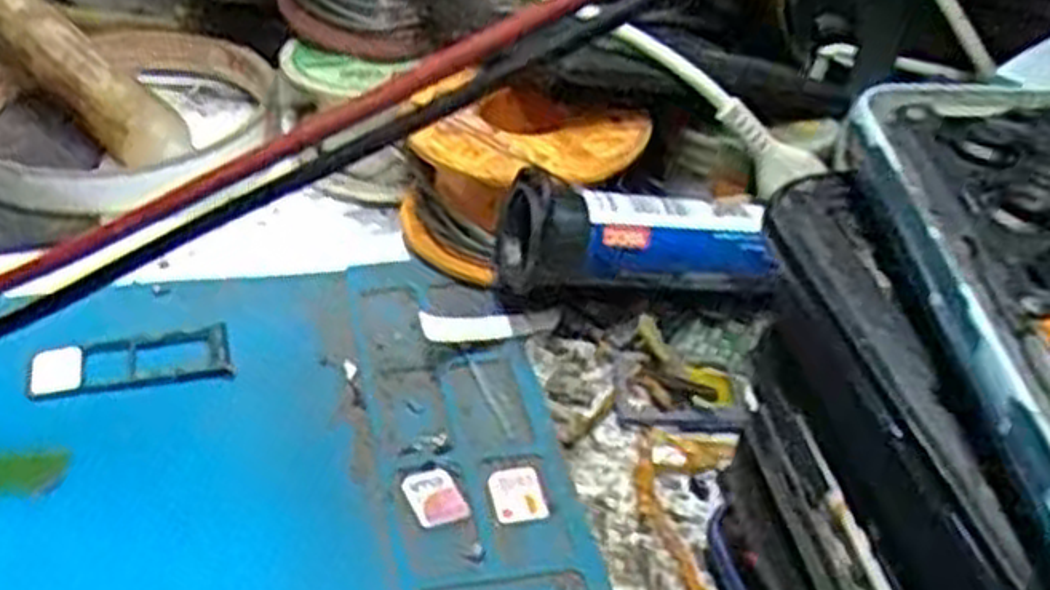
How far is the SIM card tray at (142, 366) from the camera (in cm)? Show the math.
Edge pixels: (27, 376), (230, 350)
Real size: about 4.1 cm
Apparent size = sqrt((230 - 27)^2 + (376 - 350)^2) = 205 px
Focal length: about 1180 px
Distance from the camera = focal length * real size / apparent size = 1180 * 4.1 / 205 = 23.6 cm
